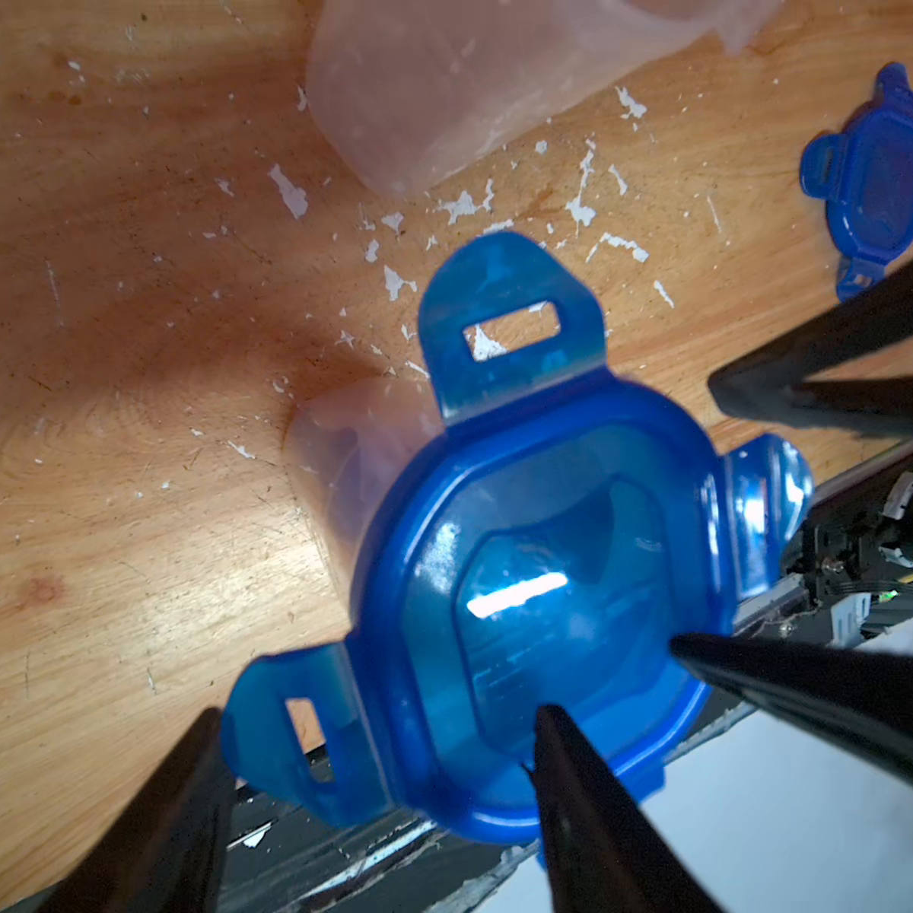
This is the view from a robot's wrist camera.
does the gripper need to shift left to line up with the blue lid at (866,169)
no
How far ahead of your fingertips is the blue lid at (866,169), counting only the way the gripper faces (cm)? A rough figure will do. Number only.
27
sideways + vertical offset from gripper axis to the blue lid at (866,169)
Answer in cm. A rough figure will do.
right: 28, up: 9
